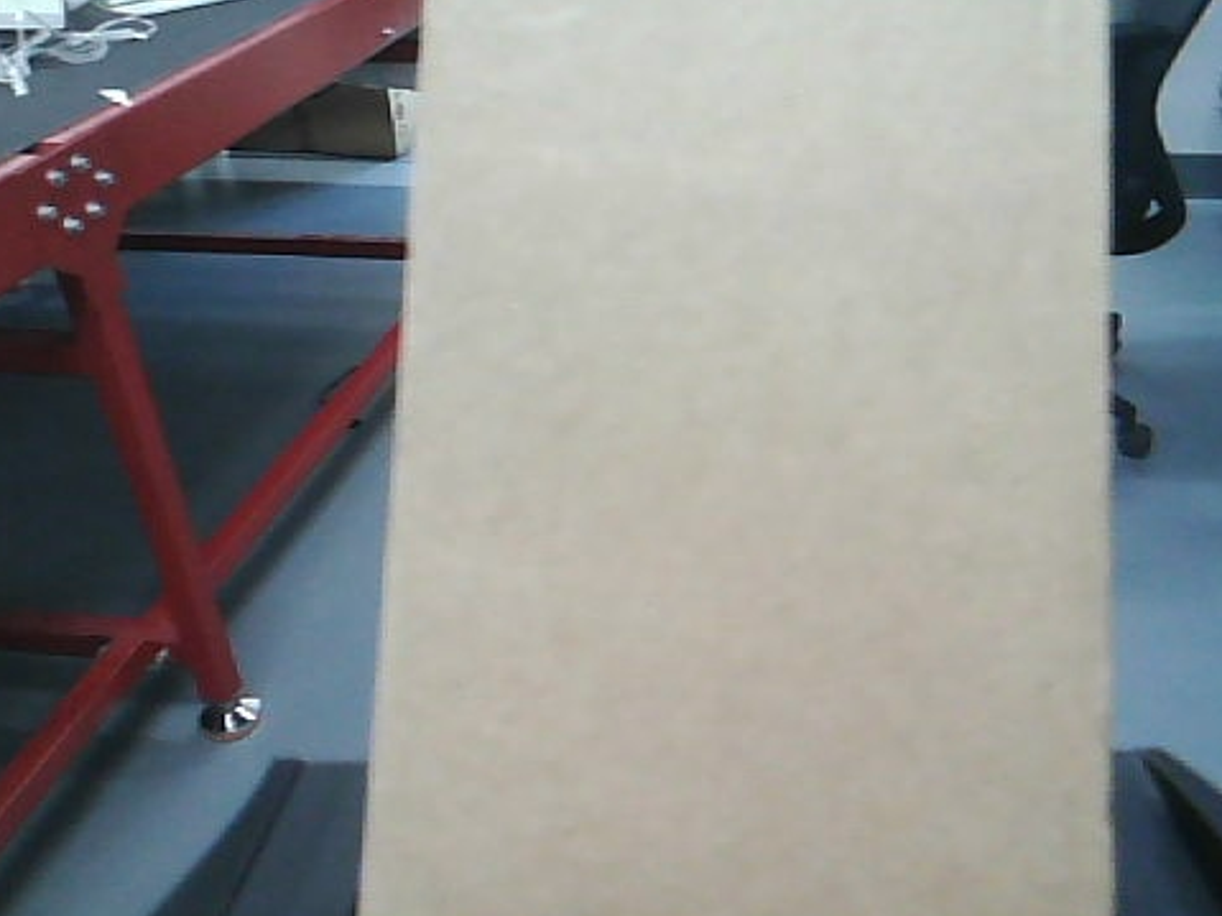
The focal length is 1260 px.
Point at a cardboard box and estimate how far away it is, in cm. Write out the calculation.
Position in the image: (741, 435)
Edges: (389, 535), (1108, 535)
Span in the image = 1108 - 389 = 719 px
Real span ≈ 4.5 cm
Depth = focal length · real span / span in the image = 1260 · 4.5 / 719 = 7.9 cm
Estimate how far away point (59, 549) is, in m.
1.92
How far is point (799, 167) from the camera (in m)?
0.08
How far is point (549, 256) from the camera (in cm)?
7.9
